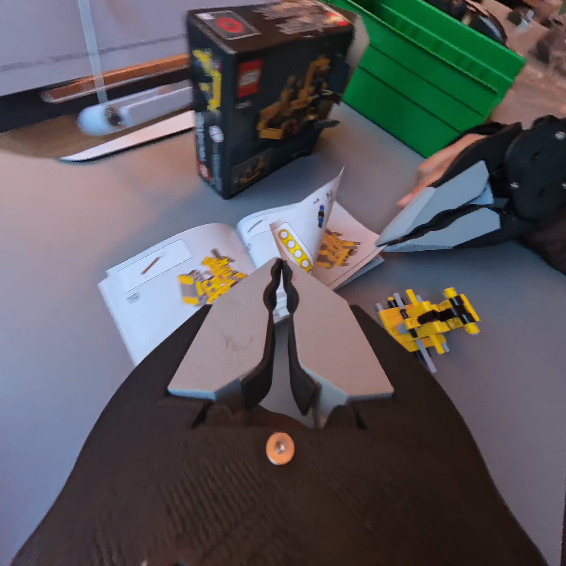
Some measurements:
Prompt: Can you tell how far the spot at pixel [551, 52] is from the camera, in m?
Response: The camera sees the spot at pixel [551, 52] at a depth of 0.623 m.

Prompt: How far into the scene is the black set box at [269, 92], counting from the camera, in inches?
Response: The black set box at [269, 92] sits 7.1 in from the camera.

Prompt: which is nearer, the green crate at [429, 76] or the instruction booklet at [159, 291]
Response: Of the instruction booklet at [159, 291] and the green crate at [429, 76], the one nearer the lens is the instruction booklet.

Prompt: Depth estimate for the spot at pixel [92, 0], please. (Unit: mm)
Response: In this image, the depth of the spot at pixel [92, 0] is roughly 147 mm.

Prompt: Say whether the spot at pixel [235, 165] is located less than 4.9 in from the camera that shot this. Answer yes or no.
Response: No.

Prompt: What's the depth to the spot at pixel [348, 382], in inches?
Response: From the viewpoint of this photo, the spot at pixel [348, 382] is 2.6 in away.

